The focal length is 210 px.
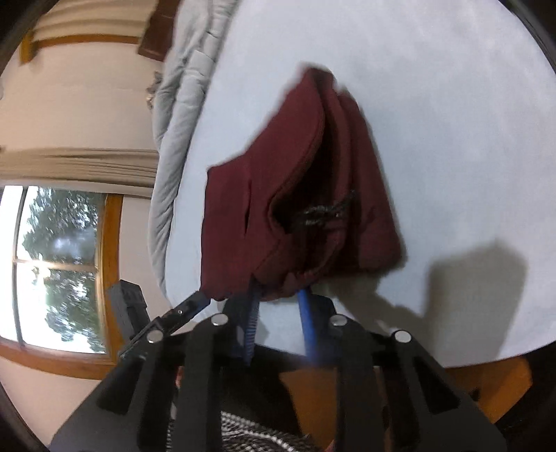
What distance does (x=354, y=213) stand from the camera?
144 millimetres

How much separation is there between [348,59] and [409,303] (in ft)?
0.83

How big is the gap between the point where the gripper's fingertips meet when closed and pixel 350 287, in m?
0.08

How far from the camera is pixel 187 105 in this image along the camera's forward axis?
719mm

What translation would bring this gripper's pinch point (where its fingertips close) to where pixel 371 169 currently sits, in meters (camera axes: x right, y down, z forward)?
(0.068, -0.080, 0.016)

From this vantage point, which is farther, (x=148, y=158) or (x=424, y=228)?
(x=148, y=158)

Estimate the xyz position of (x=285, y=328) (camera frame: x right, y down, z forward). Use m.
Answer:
(0.009, 0.131, 0.257)

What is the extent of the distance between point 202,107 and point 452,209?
0.91 meters

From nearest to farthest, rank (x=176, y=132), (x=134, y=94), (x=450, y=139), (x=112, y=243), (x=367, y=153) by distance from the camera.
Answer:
(x=450, y=139)
(x=367, y=153)
(x=176, y=132)
(x=112, y=243)
(x=134, y=94)

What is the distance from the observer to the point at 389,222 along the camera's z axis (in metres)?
0.14

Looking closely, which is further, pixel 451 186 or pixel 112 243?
pixel 112 243

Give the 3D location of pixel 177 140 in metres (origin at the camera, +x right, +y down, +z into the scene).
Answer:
(-0.415, -0.360, 0.759)

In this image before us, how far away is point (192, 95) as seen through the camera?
27.87 inches

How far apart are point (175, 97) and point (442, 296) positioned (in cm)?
127.3

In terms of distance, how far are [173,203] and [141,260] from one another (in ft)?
2.20

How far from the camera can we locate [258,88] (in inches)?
14.34

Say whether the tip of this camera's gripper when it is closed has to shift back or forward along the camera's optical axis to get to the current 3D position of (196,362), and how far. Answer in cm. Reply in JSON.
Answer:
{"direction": "back", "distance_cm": 7.3}

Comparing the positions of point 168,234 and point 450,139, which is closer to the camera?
point 450,139

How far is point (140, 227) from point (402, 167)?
1.54m

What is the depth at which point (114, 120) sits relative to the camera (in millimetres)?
1258

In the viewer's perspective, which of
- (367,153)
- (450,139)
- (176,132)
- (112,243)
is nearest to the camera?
(450,139)

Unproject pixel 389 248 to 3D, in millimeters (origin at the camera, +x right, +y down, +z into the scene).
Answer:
(77, 14, 134)

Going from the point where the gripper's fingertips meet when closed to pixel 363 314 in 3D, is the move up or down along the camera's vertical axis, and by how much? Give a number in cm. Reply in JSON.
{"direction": "down", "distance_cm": 3.8}

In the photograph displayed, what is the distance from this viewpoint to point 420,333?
119 mm

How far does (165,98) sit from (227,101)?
2.151 ft

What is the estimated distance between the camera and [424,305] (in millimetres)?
119

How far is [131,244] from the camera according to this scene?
3.957ft
